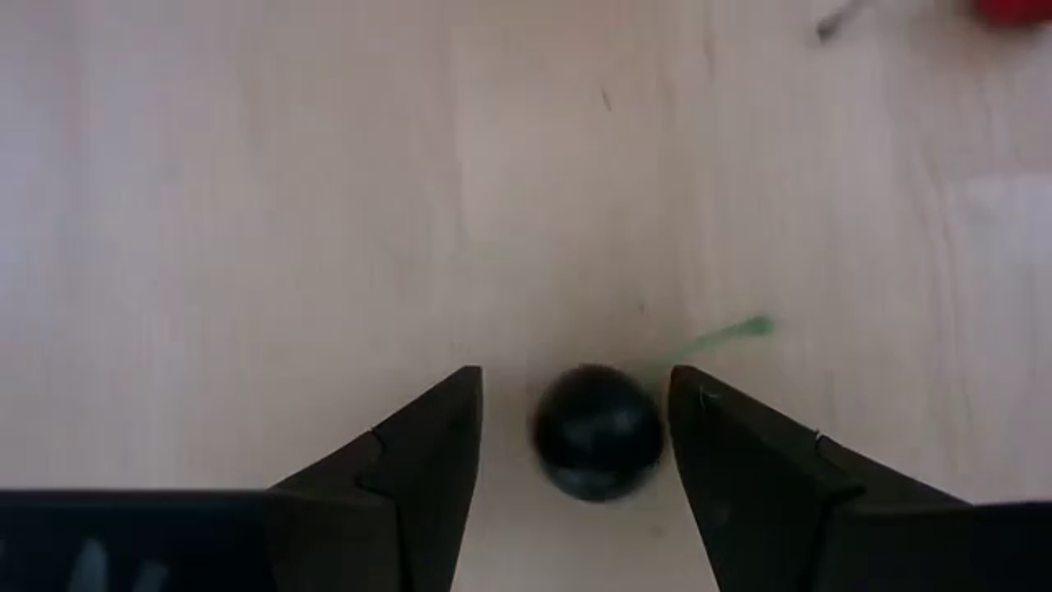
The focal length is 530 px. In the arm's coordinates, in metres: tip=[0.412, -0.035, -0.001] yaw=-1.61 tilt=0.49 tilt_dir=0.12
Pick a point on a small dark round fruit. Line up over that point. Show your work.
Small dark round fruit: pixel (600, 431)
Spot straight below the gripper: (579, 395)
Offset right in the image: about 0.003 m
Offset up in the image: about -0.006 m
Image right, in the arm's axes = (cos(yaw), sin(yaw)) = (cos(-1.61), sin(-1.61)) = (-0.039, -0.999)
Image up, in the arm's axes = (-sin(yaw), cos(yaw)) = (0.999, -0.039)
Move = offset right * image right + offset up * image up = 0.003 * (-0.039, -0.999) + (-0.006) * (0.999, -0.039) = (-0.006, -0.003) m
Goal = tip + move = (0.412, -0.035) + (-0.006, -0.003) = (0.406, -0.038) m
Length of the move = sqrt((-0.006)^2 + (-0.003)^2) = 0.007 m
Lined up before moving (within 0.02 m)? 0.007 < 0.02, so yes
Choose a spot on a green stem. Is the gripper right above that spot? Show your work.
Green stem: pixel (724, 339)
Spot straight below the gripper: (579, 395)
Offset right in the image: about 0.032 m
Offset up in the image: about 0.012 m
Image right, in the arm's axes = (cos(yaw), sin(yaw)) = (cos(-1.61), sin(-1.61)) = (-0.039, -0.999)
Image up, in the arm's axes = (-sin(yaw), cos(yaw)) = (0.999, -0.039)
Move = offset right * image right + offset up * image up = 0.032 * (-0.039, -0.999) + 0.012 * (0.999, -0.039) = (0.011, -0.032) m
Goal = tip + move = (0.412, -0.035) + (0.011, -0.032) = (0.423, -0.067) m
Length of the move = sqrt(0.011^2 + (-0.032)^2) = 0.034 m
Lined up (within 0.02 m)? 0.034 >= 0.02, so no
